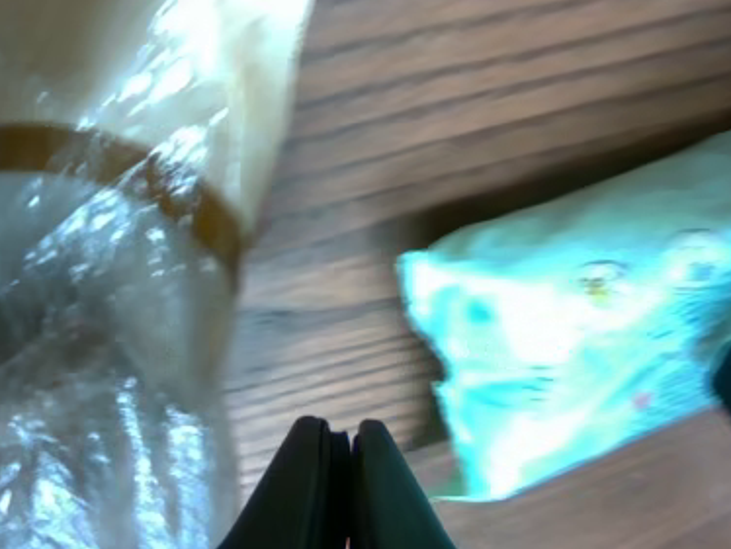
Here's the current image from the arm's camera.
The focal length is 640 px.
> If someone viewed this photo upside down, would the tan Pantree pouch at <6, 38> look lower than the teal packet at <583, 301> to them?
yes
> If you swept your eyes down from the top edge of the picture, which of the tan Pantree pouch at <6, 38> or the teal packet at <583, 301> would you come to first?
the tan Pantree pouch
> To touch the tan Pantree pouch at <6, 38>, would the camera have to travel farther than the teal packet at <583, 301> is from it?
no
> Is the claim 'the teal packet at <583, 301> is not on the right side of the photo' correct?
no
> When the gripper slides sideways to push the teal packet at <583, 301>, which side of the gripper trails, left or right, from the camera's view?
left
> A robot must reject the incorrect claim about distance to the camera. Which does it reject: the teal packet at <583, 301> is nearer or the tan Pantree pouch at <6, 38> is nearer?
the teal packet is nearer
